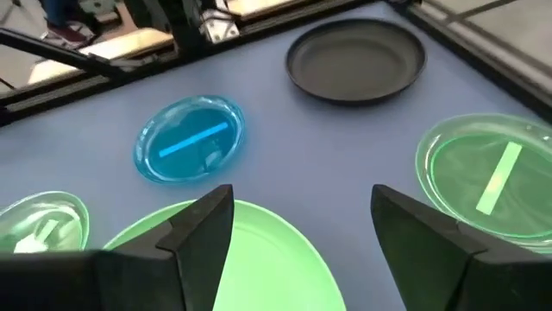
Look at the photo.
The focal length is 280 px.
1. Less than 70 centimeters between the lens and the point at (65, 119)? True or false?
true
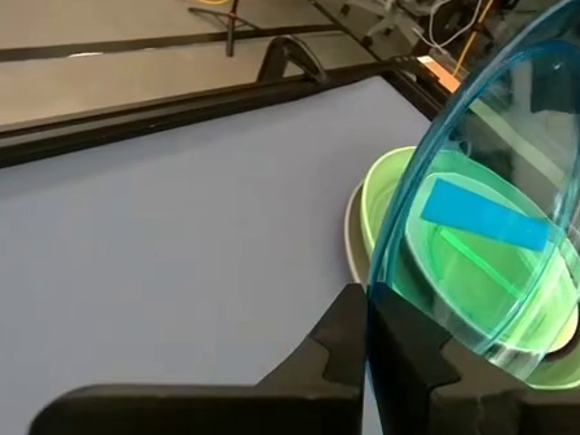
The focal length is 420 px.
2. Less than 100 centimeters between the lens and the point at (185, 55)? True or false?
false
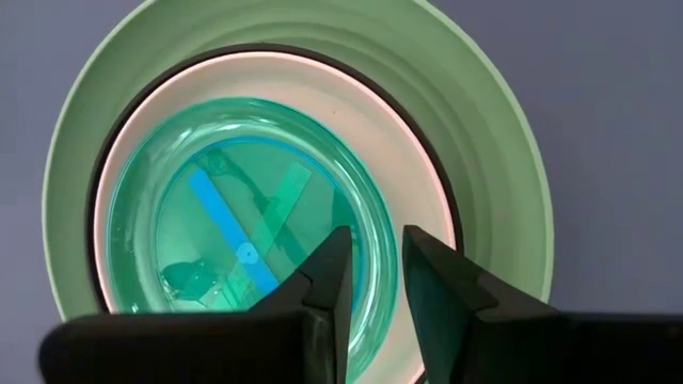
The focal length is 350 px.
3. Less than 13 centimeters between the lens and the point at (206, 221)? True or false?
false
